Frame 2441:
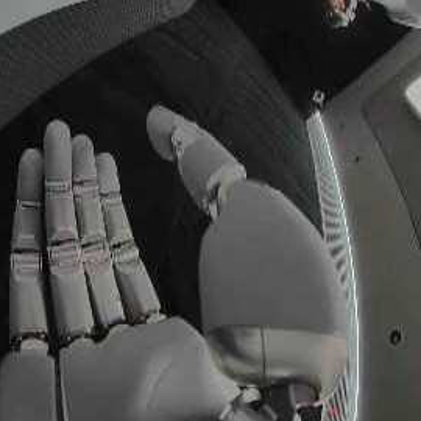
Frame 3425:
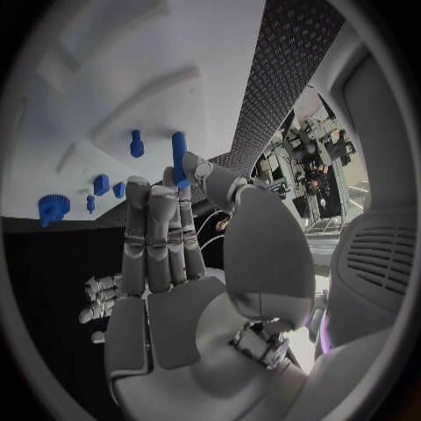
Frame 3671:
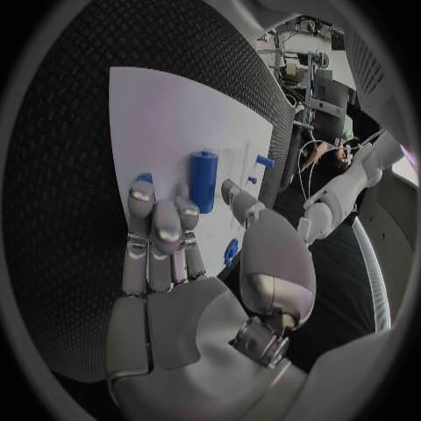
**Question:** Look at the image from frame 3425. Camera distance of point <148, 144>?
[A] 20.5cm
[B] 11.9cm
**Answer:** [B] 11.9cm

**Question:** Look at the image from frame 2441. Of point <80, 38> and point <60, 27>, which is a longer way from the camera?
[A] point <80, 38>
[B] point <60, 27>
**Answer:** [A] point <80, 38>

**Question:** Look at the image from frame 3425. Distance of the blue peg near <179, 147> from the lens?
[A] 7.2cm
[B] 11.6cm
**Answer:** [B] 11.6cm

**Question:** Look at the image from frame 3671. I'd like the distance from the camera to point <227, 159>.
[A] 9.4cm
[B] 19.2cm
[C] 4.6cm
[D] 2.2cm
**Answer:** [B] 19.2cm

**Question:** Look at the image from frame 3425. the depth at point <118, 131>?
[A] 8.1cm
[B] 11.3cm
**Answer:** [A] 8.1cm

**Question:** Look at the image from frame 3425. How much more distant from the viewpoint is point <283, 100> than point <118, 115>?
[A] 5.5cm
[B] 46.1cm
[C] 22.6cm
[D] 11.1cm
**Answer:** [A] 5.5cm

